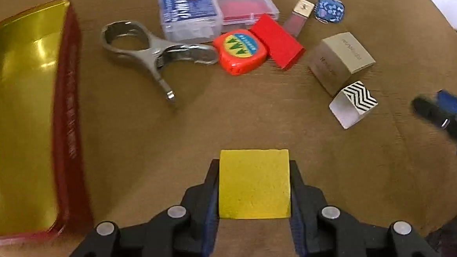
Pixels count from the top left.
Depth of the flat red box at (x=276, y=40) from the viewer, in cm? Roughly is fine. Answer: Maybe 25 centimeters.
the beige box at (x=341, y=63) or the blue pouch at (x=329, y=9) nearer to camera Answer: The beige box is closer.
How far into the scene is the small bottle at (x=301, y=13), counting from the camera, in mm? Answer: 287 millimeters from the camera.
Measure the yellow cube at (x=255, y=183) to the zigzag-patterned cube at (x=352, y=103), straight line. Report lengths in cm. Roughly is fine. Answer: About 15 centimeters.
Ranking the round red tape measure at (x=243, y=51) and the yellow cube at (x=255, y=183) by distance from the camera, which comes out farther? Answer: The round red tape measure is the more distant one.
